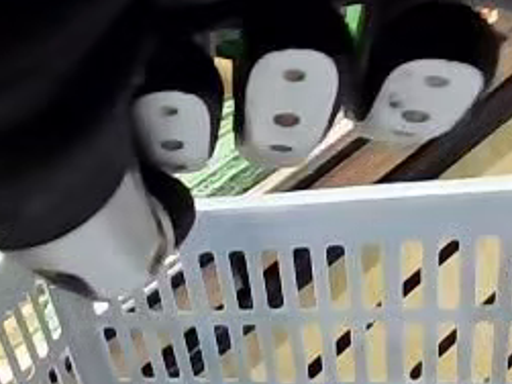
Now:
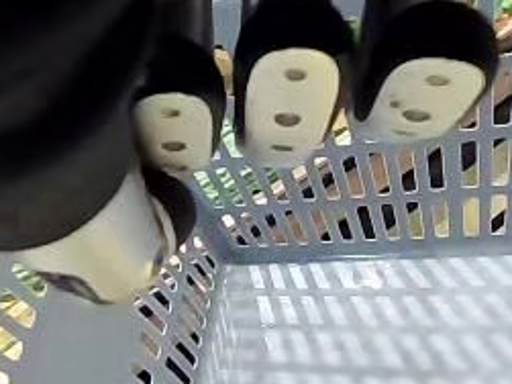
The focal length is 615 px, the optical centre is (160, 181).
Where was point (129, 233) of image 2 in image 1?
on the gripper
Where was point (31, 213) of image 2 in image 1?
on the gripper
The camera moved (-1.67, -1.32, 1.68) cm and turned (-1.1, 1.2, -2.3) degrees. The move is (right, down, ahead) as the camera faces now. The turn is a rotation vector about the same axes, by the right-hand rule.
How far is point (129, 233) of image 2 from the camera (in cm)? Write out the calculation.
Same point in image 1: it moves with the camera, so can't triangulate
Depth ≈ 9.6 cm
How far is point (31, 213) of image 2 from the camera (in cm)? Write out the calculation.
Same point in image 1: it moves with the camera, so can't triangulate
Depth ≈ 7.6 cm
